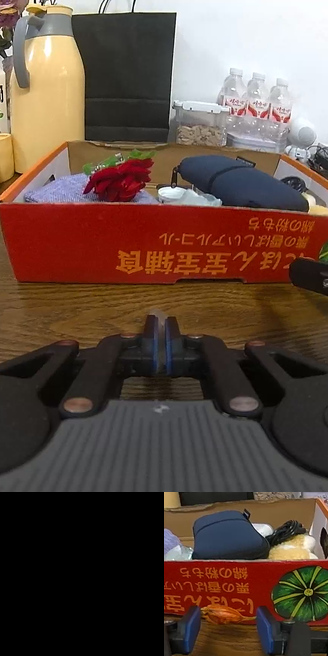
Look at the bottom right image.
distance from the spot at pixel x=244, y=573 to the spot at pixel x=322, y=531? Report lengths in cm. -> roughly 16.6 cm
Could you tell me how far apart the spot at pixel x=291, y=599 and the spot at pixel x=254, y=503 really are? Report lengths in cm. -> roughly 23.4 cm
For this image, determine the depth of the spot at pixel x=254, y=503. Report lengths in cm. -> roughly 37.7 cm
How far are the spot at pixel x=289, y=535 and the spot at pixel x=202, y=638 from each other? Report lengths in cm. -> roughly 14.1 cm
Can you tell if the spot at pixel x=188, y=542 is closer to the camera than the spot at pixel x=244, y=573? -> no
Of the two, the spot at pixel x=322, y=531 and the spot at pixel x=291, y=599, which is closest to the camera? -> the spot at pixel x=291, y=599
